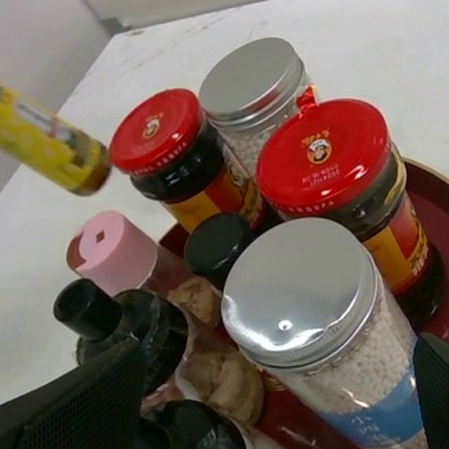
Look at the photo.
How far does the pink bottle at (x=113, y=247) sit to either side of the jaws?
Maybe 10.4 cm to the left.

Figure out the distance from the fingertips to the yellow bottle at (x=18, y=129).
About 26.9 cm straight-line.

